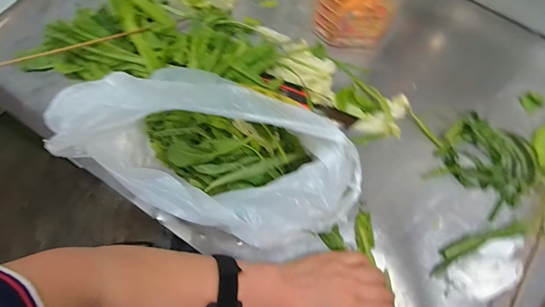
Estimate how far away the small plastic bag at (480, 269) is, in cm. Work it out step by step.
Opposite edges: (448, 280), (523, 237)
Real size: about 10.9 cm
Size in the image = sqrt((523 - 448)^2 + (280 - 237)^2) = 86 px
Focal length: about 340 px
Depth = focal length * real size / size in the image = 340 * 10.9 / 86 = 43.1 cm
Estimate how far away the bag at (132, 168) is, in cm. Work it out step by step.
Opposite edges: (48, 106), (348, 222)
Real size: about 35.5 cm
Size in the image = sqrt((348 - 48)^2 + (222 - 106)^2) = 322 px
Depth = focal length * real size / size in the image = 340 * 35.5 / 322 = 37.5 cm
